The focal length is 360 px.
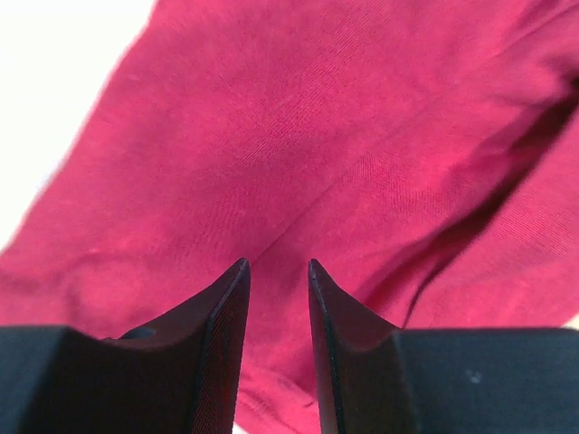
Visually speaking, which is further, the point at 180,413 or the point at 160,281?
the point at 160,281

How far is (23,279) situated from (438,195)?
204 mm

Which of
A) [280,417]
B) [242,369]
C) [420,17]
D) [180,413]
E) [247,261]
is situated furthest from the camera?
[280,417]

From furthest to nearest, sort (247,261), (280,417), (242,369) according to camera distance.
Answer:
(280,417)
(242,369)
(247,261)

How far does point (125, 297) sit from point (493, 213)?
0.596 feet

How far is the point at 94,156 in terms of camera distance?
0.143 m

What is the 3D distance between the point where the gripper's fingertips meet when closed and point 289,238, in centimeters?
2.1

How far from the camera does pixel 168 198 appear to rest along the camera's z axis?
6.07 inches

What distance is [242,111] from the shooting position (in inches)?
5.29

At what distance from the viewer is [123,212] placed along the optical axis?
15.6cm

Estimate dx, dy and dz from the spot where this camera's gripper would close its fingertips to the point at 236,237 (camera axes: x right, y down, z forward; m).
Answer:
(-0.019, -0.011, 0.015)

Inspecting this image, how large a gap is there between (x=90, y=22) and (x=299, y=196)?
0.335ft

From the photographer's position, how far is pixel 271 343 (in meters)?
0.187

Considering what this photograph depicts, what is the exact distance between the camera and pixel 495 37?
4.90 inches

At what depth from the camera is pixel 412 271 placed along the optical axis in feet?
0.561

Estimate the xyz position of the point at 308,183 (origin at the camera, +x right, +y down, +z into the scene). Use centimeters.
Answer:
(0.7, -1.6, 15.3)

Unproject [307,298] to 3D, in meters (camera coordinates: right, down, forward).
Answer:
(0.008, 0.039, 0.179)

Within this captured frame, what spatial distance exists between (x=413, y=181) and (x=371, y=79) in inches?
1.85

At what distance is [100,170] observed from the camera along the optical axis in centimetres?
14.5

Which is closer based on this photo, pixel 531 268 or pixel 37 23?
pixel 37 23

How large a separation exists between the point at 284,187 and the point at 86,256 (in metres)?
0.103

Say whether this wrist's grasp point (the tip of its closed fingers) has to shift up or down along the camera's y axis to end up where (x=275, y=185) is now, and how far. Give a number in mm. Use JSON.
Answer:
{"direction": "up", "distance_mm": 34}

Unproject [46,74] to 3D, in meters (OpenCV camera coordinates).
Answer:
(-0.094, -0.056, 0.134)

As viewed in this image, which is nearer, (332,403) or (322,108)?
(332,403)

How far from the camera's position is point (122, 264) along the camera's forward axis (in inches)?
6.82

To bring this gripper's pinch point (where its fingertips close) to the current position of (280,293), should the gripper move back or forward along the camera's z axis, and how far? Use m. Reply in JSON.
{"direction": "forward", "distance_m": 0.029}

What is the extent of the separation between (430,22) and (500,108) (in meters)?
0.046
